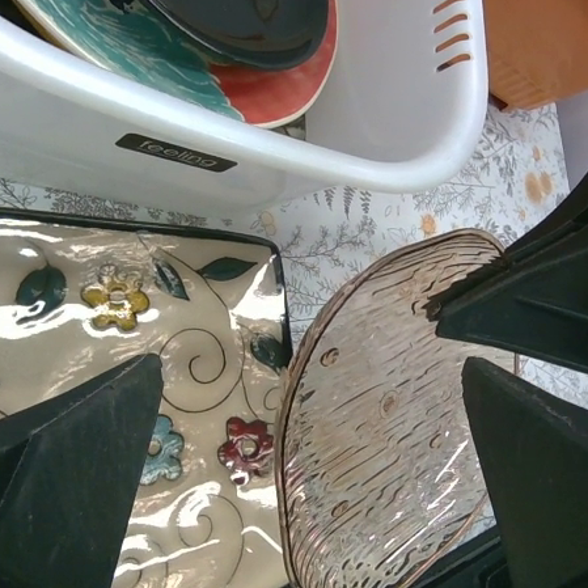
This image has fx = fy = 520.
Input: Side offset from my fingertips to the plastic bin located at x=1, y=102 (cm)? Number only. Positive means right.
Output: -9.5
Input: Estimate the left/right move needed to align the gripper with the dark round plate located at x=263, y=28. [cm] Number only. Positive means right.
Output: -2.5
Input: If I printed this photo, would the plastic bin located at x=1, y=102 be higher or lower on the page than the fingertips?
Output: higher
